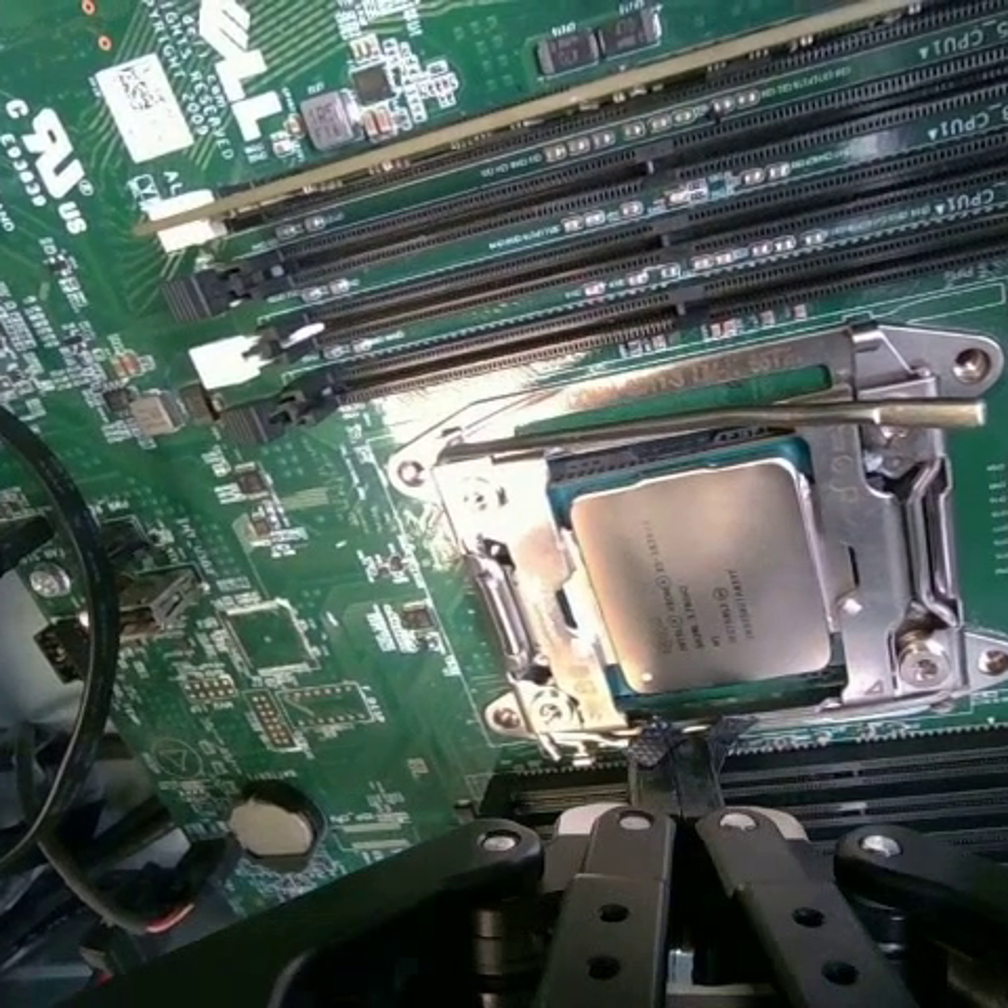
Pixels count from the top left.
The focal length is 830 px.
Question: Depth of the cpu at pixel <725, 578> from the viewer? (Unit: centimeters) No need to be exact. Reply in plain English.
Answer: Looking through the camera, the cpu at pixel <725, 578> is about 14cm away.

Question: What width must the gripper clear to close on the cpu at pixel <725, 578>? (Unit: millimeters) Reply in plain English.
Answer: The width across the cpu at pixel <725, 578> works out to 40mm.

